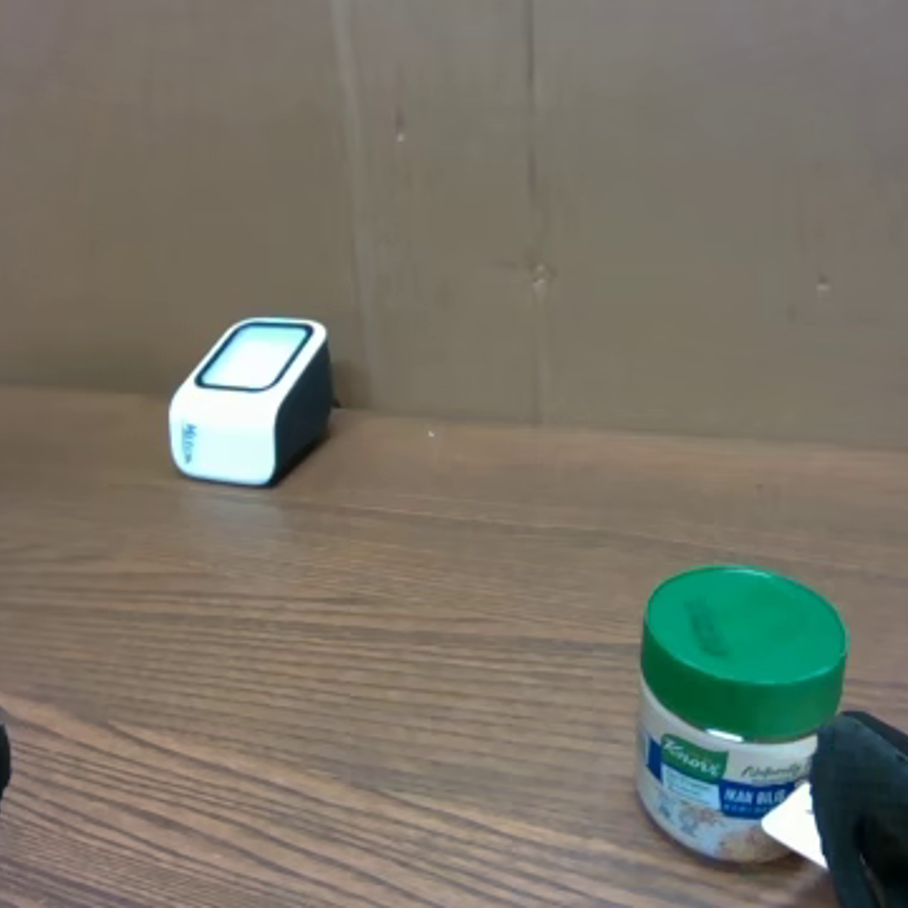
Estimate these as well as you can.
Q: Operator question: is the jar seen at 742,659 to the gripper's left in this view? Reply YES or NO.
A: NO
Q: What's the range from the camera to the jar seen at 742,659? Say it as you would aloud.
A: twenty-six centimetres
